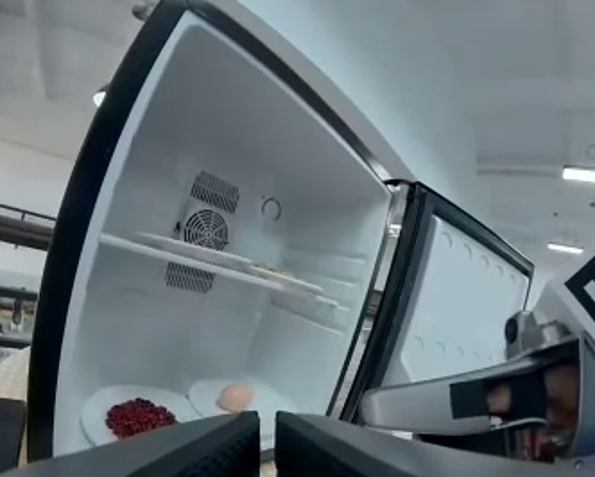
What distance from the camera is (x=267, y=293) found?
0.535 m

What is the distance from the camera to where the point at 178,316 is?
1.324 feet

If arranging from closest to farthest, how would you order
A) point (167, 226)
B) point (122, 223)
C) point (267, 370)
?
1. point (122, 223)
2. point (167, 226)
3. point (267, 370)

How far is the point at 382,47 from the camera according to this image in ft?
6.204

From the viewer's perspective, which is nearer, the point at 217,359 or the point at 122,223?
the point at 122,223

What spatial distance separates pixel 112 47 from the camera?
2582 millimetres

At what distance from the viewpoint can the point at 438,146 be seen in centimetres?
267.3

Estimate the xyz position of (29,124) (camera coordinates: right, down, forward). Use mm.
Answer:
(-3926, -1896, 2872)

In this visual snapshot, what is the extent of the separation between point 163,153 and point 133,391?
1.127 feet

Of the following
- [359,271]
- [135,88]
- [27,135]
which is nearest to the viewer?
[135,88]

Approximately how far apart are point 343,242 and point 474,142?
13.498ft

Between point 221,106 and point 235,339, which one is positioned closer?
point 221,106

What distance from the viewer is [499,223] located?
4663mm

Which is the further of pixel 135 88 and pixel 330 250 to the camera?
pixel 330 250

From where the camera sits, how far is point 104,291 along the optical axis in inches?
12.47

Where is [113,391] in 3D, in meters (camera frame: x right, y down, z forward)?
(-0.242, 0.200, 0.274)

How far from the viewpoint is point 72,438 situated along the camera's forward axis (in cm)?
16.3

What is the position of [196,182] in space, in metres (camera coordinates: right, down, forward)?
(-0.159, -0.093, 0.413)

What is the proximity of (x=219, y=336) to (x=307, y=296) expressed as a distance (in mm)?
203

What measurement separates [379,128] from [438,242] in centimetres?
167.5

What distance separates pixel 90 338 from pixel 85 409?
110 millimetres

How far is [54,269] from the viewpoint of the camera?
13.4 cm

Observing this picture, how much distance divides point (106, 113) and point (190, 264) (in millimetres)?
146
